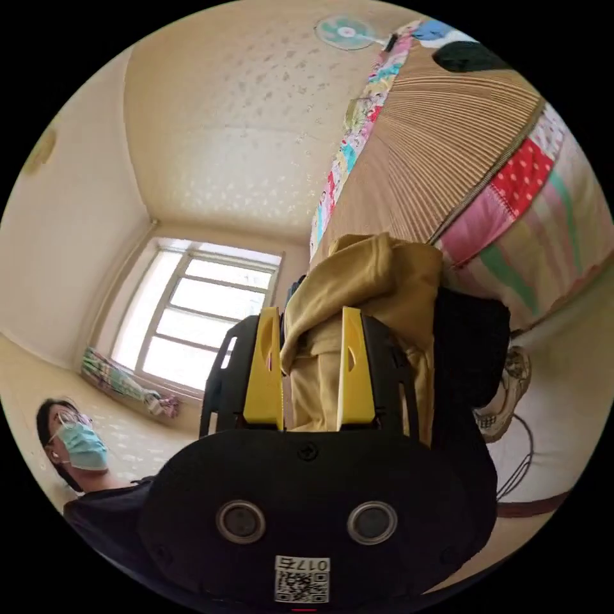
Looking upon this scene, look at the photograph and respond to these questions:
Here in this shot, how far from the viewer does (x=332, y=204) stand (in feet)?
3.88

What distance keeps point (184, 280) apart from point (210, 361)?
1.26m

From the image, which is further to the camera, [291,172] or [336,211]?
[291,172]

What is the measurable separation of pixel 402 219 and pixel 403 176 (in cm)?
13.8

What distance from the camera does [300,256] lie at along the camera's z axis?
2314mm

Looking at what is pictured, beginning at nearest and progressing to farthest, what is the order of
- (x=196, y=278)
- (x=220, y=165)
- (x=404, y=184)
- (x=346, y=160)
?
(x=404, y=184), (x=346, y=160), (x=220, y=165), (x=196, y=278)

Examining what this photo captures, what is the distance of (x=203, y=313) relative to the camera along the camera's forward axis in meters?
2.05

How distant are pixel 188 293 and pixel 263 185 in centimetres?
169.2

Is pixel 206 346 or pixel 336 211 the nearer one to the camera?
pixel 336 211

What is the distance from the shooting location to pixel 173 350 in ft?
5.91

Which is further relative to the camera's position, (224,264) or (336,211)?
(224,264)

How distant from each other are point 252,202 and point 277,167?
0.57 meters

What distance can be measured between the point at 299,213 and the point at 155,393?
258.0 cm

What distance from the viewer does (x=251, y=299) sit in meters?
2.25

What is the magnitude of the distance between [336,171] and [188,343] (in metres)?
2.40

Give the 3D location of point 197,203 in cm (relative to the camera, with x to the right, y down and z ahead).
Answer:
(-148.6, -149.2, 189.1)

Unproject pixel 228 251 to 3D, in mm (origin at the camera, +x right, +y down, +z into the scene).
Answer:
(-1129, -873, 2314)

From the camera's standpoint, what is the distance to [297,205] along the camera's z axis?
191.7cm

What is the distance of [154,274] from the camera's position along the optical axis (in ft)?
6.98

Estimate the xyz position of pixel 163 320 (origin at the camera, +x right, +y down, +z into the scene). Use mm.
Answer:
(-1908, 92, 1920)

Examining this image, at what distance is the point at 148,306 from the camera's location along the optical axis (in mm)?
1924

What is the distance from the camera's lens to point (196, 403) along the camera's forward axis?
4.690ft

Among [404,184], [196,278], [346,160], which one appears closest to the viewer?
[404,184]
